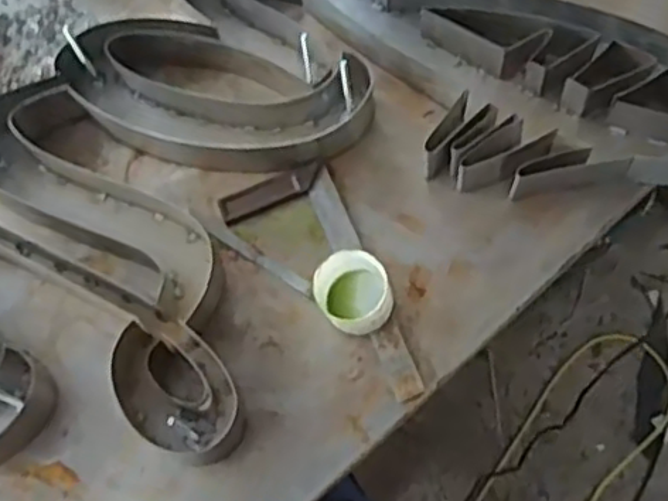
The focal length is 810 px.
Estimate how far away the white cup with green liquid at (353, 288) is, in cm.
74.1
